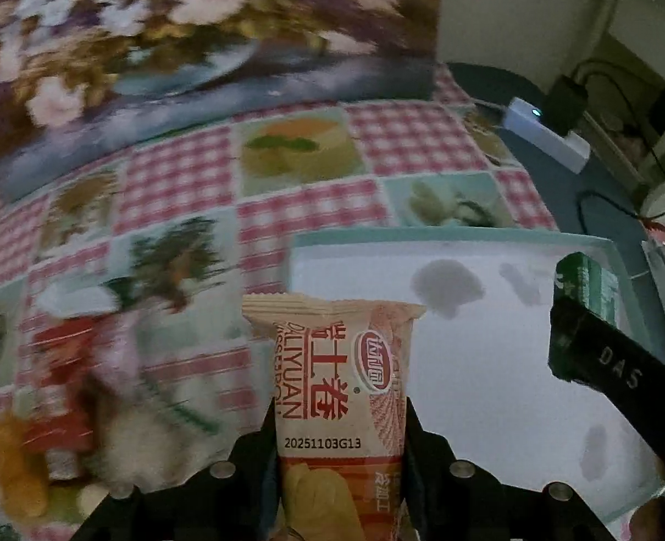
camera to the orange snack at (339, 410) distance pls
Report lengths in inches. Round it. 3 in.
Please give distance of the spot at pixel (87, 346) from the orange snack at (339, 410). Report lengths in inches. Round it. 7 in.
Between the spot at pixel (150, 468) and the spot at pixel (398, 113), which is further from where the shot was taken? The spot at pixel (398, 113).
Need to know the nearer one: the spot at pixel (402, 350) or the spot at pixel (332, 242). The spot at pixel (402, 350).
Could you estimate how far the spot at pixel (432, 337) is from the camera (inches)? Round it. 9 in.
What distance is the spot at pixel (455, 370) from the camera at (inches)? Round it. 8 in.
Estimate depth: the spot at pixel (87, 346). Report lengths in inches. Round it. 7 in.
